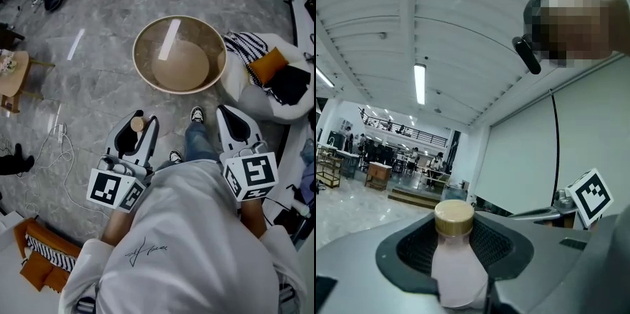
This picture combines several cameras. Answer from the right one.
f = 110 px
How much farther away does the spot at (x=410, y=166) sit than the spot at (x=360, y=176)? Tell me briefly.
1.69 metres behind.

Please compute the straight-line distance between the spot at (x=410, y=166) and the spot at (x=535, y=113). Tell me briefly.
Just about 4.34 metres.

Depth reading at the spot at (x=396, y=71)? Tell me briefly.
Somewhere near 1.54 metres.

